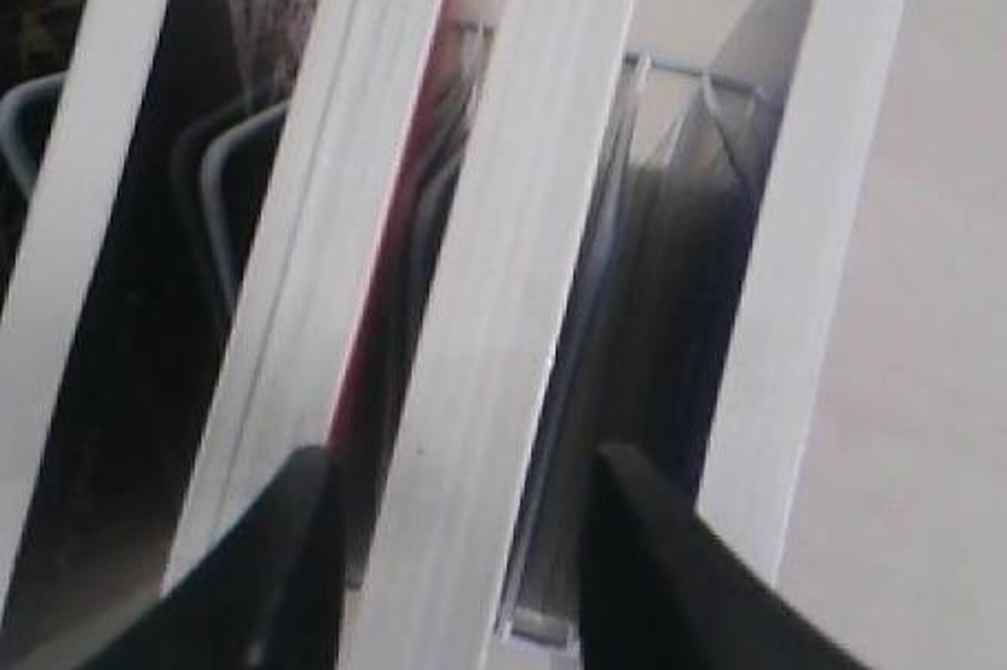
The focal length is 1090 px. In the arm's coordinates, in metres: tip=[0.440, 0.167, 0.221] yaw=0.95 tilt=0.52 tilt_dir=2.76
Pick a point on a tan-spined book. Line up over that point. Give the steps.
Tan-spined book: pixel (512, 306)
Going straight down, the gripper lands at: (487, 507)
Offset right in the picture ~ 0.004 m
Offset up in the picture ~ 0.026 m
Picture right, in the arm's axes = (cos(yaw), sin(yaw)) = (cos(0.95), sin(0.95)) = (0.582, 0.813)
Picture up, in the arm's axes = (-sin(yaw), cos(yaw)) = (-0.813, 0.582)
Move = offset right * picture right + offset up * picture up = 0.004 * (0.582, 0.813) + 0.026 * (-0.813, 0.582) = (-0.019, 0.018) m
Goal = tip + move = (0.440, 0.167) + (-0.019, 0.018) = (0.421, 0.185) m
Length of the move = sqrt((-0.019)**2 + 0.018**2) = 0.026 m
Lined up already (within 0.02 m)? 0.026 >= 0.02, so no
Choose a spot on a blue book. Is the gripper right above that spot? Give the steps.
Blue book: pixel (819, 191)
Going straight down, the gripper lands at: (487, 507)
Offset right in the picture ~ 0.043 m
Offset up in the picture ~ 0.041 m
Picture right, in the arm's axes = (cos(yaw), sin(yaw)) = (cos(0.95), sin(0.95)) = (0.582, 0.813)
Picture up, in the arm's axes = (-sin(yaw), cos(yaw)) = (-0.813, 0.582)
Move = offset right * picture right + offset up * picture up = 0.043 * (0.582, 0.813) + 0.041 * (-0.813, 0.582) = (-0.008, 0.059) m
Goal = tip + move = (0.440, 0.167) + (-0.008, 0.059) = (0.432, 0.226) m
Length of the move = sqrt((-0.008)**2 + 0.059**2) = 0.060 m
Lined up (within 0.02 m)? 0.060 >= 0.02, so no
